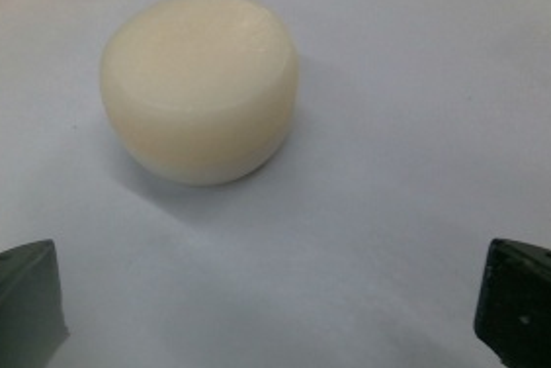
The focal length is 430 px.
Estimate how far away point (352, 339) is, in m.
0.122
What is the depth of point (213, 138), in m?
0.125
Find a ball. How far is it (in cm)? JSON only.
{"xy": [200, 85], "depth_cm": 12.4}
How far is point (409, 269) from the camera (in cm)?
13.1
